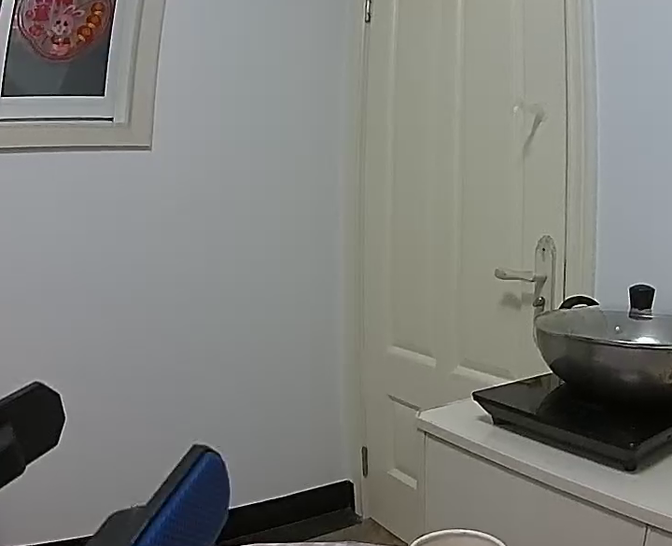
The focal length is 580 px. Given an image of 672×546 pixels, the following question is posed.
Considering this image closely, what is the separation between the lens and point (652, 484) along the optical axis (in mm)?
541

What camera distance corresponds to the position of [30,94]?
153.8 centimetres

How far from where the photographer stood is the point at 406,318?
1.70 metres

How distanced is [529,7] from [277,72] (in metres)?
0.87

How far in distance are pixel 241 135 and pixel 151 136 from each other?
287mm

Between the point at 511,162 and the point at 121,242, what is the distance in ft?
3.63

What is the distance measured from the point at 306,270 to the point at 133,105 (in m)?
0.77

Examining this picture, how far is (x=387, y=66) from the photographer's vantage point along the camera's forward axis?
1735mm

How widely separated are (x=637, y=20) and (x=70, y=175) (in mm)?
1493

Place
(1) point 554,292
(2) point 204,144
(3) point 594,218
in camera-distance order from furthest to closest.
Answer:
(2) point 204,144
(1) point 554,292
(3) point 594,218

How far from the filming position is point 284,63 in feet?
5.94

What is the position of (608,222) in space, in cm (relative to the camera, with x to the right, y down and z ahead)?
(53.9, -10.4, 106.2)

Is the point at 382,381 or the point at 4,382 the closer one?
the point at 4,382

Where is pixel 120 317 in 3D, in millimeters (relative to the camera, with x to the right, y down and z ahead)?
(-644, 126, 1633)

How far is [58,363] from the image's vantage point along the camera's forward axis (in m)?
1.54

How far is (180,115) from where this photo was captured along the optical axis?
167.7cm

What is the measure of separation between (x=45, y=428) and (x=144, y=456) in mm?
1711

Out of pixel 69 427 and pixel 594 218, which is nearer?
pixel 594 218

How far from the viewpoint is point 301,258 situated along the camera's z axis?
189.2 centimetres

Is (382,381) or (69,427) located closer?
(69,427)

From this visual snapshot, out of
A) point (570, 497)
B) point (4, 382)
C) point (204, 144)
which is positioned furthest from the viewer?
point (204, 144)

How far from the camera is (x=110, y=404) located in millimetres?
1625

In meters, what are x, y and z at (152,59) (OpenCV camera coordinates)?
(-0.580, -0.637, 1.618)
